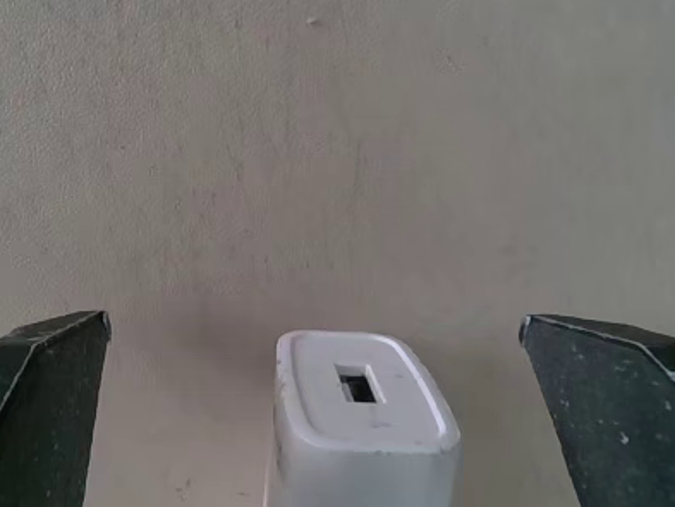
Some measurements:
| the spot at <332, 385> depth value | 3.8 inches |
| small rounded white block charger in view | true |
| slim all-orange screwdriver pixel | not in frame |
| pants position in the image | not in this picture |
